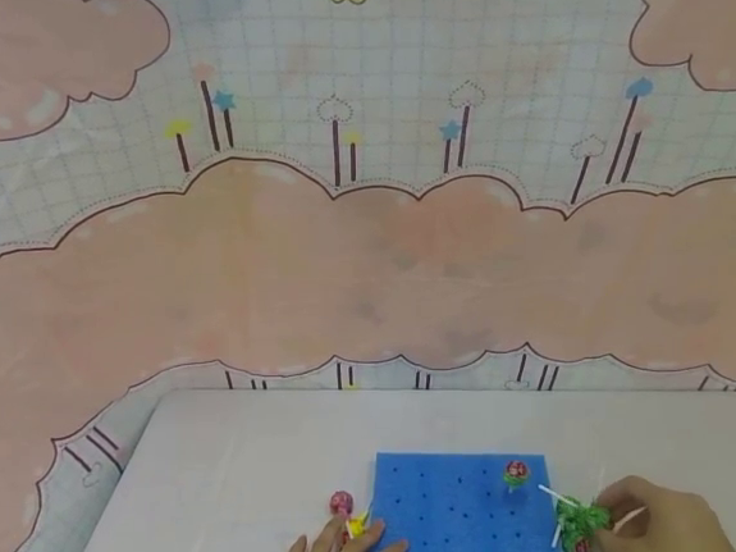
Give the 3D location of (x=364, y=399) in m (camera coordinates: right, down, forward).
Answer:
(-0.005, 0.183, 0.828)

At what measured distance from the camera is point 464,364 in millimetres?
787

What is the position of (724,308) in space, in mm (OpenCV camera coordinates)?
(411, 42, 689)

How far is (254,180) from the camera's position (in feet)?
1.992

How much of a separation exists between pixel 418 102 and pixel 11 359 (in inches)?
17.70

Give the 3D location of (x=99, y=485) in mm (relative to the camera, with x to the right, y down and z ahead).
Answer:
(-311, 268, 731)

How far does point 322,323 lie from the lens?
750 mm

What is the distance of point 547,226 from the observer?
62.8 cm

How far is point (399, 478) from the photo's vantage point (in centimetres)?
69.2

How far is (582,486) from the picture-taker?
0.649m

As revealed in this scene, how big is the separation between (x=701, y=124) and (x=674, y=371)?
37.8cm

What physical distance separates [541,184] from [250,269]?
12.96 inches

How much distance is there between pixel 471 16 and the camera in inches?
18.72

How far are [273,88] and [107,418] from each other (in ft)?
1.550

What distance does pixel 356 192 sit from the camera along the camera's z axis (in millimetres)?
608

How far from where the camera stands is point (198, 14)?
49.3cm

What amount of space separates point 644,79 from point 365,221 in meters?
0.296

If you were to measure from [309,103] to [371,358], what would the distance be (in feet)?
1.258
